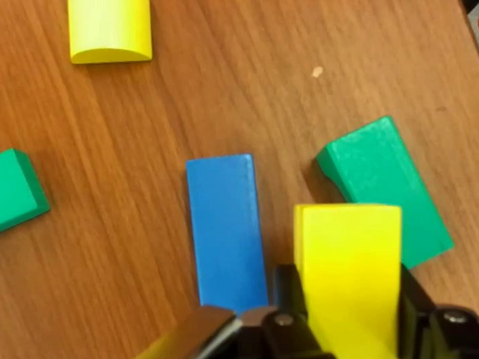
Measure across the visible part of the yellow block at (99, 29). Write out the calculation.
Actual size ≈ 3.4 cm
Edges: (69, 31), (150, 28)
Apparent size = √((150 - 69)² + (31 - 28)²) = 81 px
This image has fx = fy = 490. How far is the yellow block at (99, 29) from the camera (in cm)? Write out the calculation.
Depth = focal length · actual size / apparent size = 490 · 3.4 / 81 = 20.6 cm
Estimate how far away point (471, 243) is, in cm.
23.1
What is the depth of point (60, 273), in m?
0.227
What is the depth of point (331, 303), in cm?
15.2
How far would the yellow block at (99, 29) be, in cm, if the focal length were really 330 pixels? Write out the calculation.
Depth = focal length · actual size / apparent size = 330 · 3.4 / 81 = 13.9 cm
